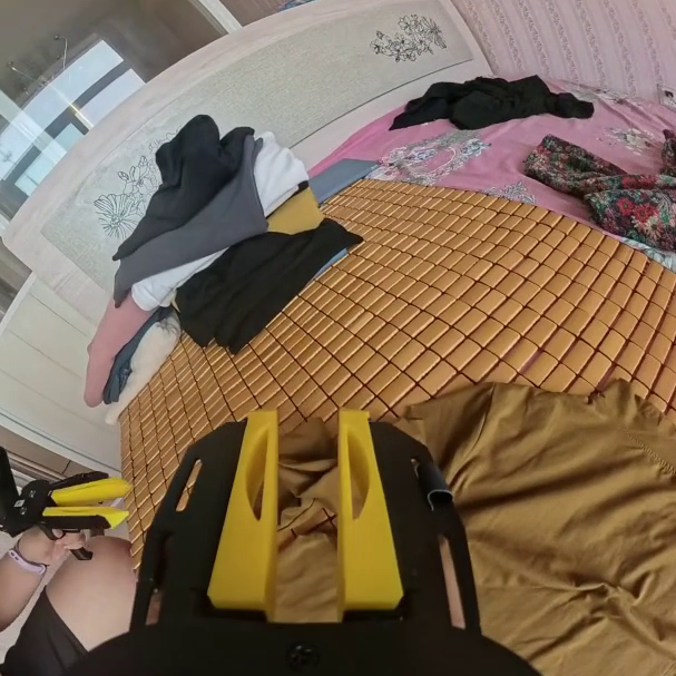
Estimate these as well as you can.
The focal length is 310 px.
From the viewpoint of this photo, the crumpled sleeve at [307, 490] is 28.4 cm away.
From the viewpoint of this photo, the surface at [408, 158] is 78.4 cm away.
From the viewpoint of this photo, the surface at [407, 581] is 5.2 cm away.
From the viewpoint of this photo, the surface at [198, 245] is 47.6 cm away.
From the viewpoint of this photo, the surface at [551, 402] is 26.5 cm away.
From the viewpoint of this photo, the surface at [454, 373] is 33.8 cm away.
